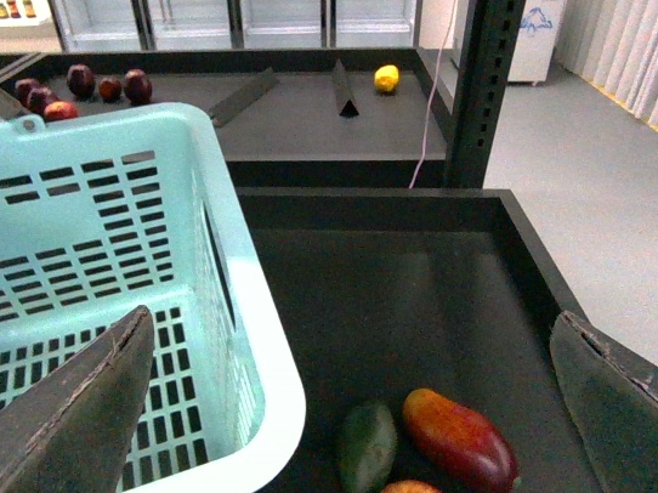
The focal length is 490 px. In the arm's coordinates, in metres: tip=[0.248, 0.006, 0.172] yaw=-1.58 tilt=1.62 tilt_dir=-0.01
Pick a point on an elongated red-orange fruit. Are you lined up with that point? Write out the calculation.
Elongated red-orange fruit: pixel (458, 437)
Going straight down, the gripper lands: below the picture
Offset right in the picture ≈ 0.125 m
Offset up in the picture ≈ 0.238 m
Picture right, in the arm's axes = (cos(yaw), sin(yaw)) = (cos(-1.58), sin(-1.58)) = (-0.009, -1.000)
Picture up, in the arm's axes = (-sin(yaw), cos(yaw)) = (1.000, -0.009)
Move = offset right · picture right + offset up · picture up = 0.125 · (-0.009, -1.000) + 0.238 · (1.000, -0.009) = (0.237, -0.127) m
Target = tip + move = (0.248, 0.006) + (0.237, -0.127) = (0.485, -0.121) m
Length of the move = √(0.237² + (-0.127)²) = 0.269 m
Lined up (within 0.02 m)? 0.269 ≥ 0.02, so no
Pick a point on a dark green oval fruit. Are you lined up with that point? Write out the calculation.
Dark green oval fruit: pixel (367, 449)
Going straight down, the gripper lands: below the picture
Offset right in the picture ≈ 0.036 m
Offset up in the picture ≈ 0.228 m
Picture right, in the arm's axes = (cos(yaw), sin(yaw)) = (cos(-1.58), sin(-1.58)) = (-0.009, -1.000)
Picture up, in the arm's axes = (-sin(yaw), cos(yaw)) = (1.000, -0.009)
Move = offset right · picture right + offset up · picture up = 0.036 · (-0.009, -1.000) + 0.228 · (1.000, -0.009) = (0.228, -0.038) m
Target = tip + move = (0.248, 0.006) + (0.228, -0.038) = (0.476, -0.032) m
Length of the move = √(0.228² + (-0.038)²) = 0.231 m
Lined up (within 0.02 m)? 0.231 ≥ 0.02, so no
